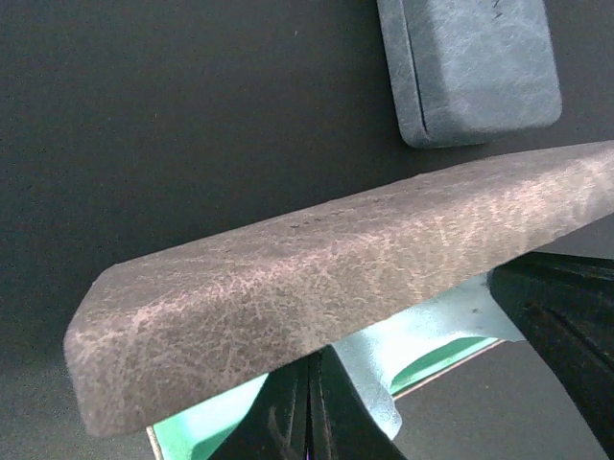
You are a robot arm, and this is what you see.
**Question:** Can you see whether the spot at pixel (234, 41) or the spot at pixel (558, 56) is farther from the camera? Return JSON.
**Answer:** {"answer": "spot at pixel (558, 56)"}

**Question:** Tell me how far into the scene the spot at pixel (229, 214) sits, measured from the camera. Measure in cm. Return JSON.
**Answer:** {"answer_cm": 14.2}

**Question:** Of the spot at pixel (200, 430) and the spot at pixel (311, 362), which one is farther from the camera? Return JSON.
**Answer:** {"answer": "spot at pixel (200, 430)"}

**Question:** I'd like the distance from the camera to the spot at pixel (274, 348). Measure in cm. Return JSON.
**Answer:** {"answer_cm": 6.2}

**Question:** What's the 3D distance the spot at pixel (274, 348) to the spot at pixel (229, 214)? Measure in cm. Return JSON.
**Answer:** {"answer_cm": 8.8}

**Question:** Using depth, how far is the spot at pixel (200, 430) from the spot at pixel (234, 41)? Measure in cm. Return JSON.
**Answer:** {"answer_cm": 14.6}

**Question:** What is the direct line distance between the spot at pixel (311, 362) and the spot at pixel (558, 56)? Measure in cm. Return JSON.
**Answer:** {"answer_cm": 23.9}

